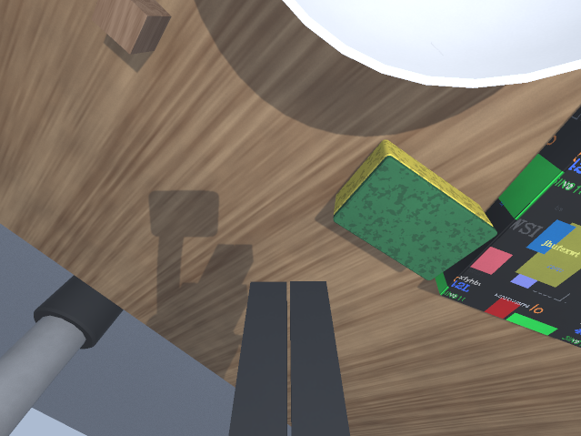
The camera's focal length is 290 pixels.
Pick the nearer of the sponge at pixel column 410, row 213 and the surface at column 435, row 15. -> the surface at column 435, row 15
What's the camera depth reading for the cube at pixel column 132, row 23? -> 6.4 inches
Looking at this photo, what's the depth of the surface at column 60, row 124? -> 9.4 inches
Determine whether the surface at column 310, row 47 is positioned at a distance of less than 10 inches from the camera. Reply YES or NO. -> YES
For my depth test, please say which of the surface at column 147, row 248 and the surface at column 231, row 351 is the farther object. -> the surface at column 231, row 351
